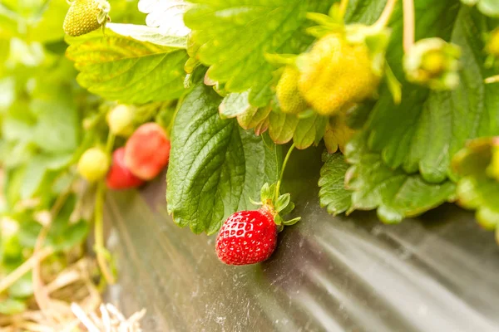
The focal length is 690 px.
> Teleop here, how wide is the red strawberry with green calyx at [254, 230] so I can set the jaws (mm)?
26 millimeters
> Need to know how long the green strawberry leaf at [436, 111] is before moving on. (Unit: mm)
73 millimeters
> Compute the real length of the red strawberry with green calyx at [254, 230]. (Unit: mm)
47 millimeters
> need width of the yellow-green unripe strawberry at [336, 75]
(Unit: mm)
29 millimeters
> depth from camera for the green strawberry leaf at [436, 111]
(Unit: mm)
289 millimeters
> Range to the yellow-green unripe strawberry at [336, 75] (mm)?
276 millimeters
